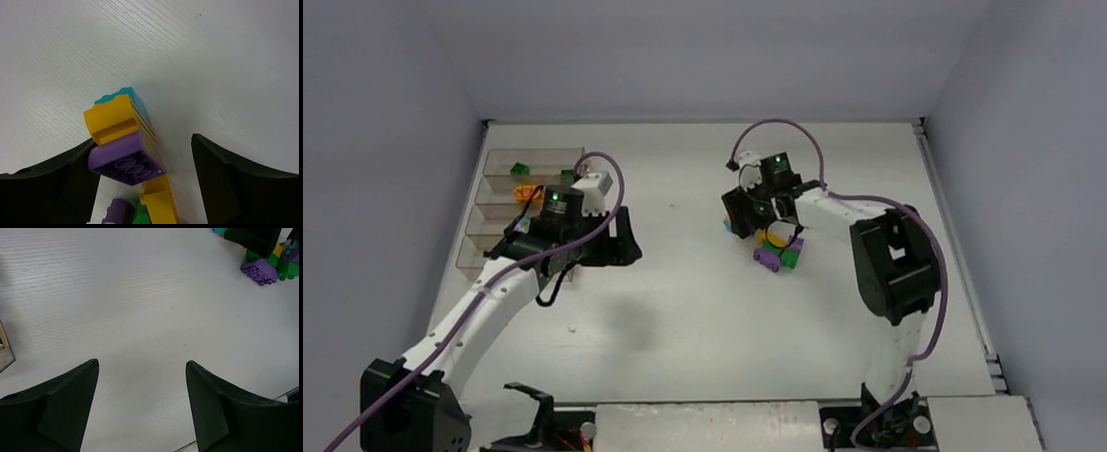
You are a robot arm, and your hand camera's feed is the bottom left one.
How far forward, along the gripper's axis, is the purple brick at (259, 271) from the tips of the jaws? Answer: 21.4 centimetres
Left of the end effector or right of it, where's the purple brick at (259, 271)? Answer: right
